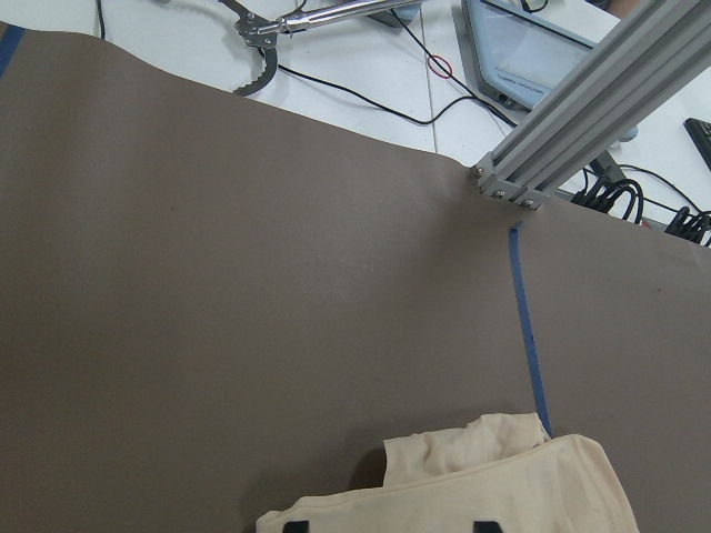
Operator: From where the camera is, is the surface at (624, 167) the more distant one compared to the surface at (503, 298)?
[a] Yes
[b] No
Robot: [a] Yes
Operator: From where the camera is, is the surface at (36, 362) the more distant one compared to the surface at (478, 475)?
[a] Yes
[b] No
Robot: [b] No
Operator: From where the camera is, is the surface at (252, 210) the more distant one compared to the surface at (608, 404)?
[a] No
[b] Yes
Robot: [a] No
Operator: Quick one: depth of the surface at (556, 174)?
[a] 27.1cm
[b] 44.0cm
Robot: [b] 44.0cm
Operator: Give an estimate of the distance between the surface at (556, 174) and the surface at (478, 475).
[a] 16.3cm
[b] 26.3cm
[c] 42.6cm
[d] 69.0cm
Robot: [b] 26.3cm
